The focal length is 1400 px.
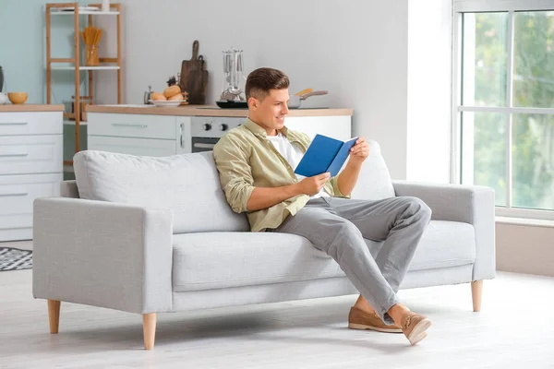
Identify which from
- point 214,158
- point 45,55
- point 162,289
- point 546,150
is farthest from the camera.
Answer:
point 45,55

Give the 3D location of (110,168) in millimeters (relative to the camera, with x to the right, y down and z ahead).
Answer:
(-615, -60, 5177)

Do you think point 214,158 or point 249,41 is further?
point 249,41

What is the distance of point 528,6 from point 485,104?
608 mm

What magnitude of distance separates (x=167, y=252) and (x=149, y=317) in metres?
0.23

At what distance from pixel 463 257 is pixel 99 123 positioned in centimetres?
347

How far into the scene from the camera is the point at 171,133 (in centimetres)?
797

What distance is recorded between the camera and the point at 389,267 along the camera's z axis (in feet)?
16.8

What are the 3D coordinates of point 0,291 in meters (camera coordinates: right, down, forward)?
(-1.26, 0.49, 6.41)

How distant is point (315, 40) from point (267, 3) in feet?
1.61

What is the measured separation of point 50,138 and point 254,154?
366cm

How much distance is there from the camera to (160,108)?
8070 mm

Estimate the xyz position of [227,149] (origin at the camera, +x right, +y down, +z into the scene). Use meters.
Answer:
(-0.19, -0.13, 5.38)

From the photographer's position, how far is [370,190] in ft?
19.8

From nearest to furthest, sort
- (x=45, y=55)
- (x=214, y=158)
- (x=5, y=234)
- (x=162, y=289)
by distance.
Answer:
(x=162, y=289)
(x=214, y=158)
(x=5, y=234)
(x=45, y=55)

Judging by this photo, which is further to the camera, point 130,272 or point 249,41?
point 249,41

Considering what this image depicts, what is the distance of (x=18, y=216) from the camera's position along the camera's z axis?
864 cm

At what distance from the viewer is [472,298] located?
5.91 meters

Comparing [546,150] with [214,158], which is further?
[546,150]

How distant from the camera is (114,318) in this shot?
18.3 ft

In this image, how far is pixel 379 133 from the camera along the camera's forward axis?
25.1ft

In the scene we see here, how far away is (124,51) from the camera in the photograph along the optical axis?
9.65 meters

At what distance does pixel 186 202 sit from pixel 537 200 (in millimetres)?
2716
